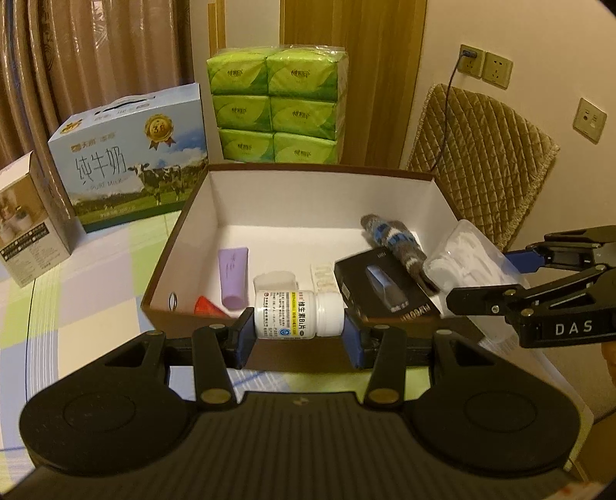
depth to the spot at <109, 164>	0.380 meters
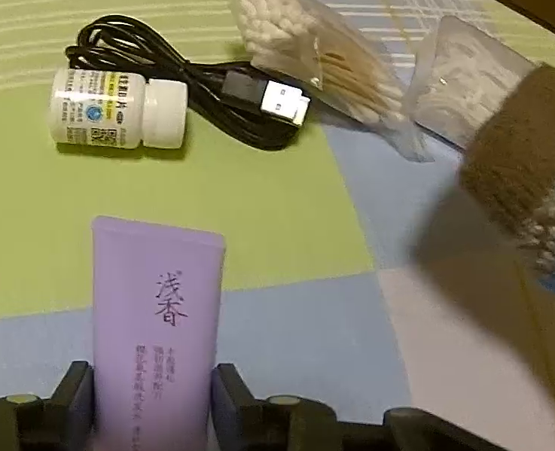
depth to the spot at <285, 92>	0.205 meters
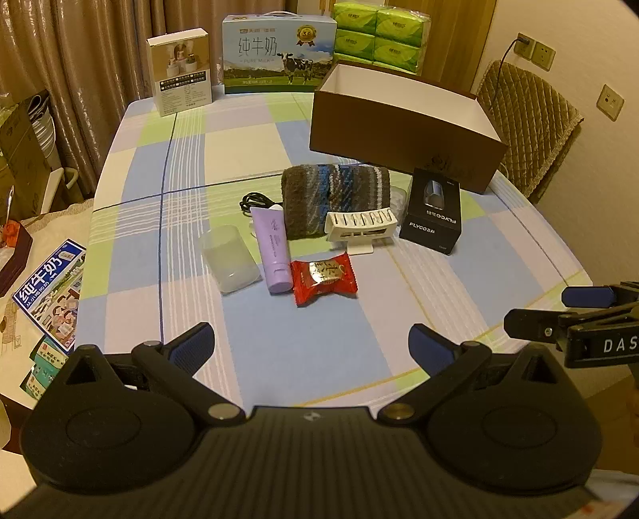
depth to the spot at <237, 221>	0.399 meters
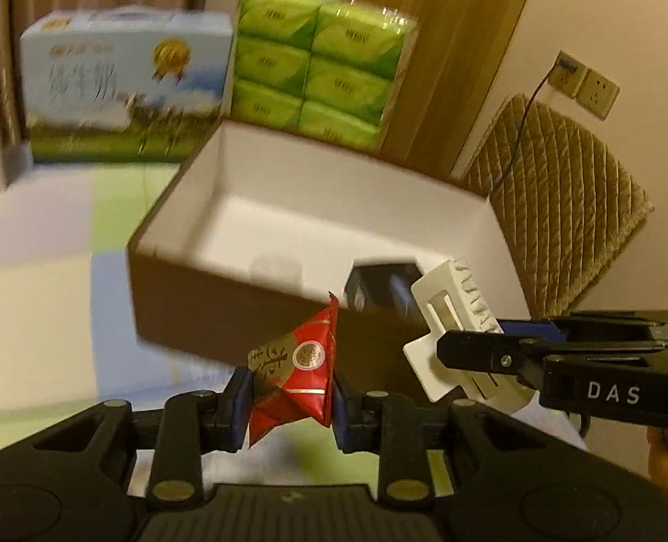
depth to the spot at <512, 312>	0.369 meters
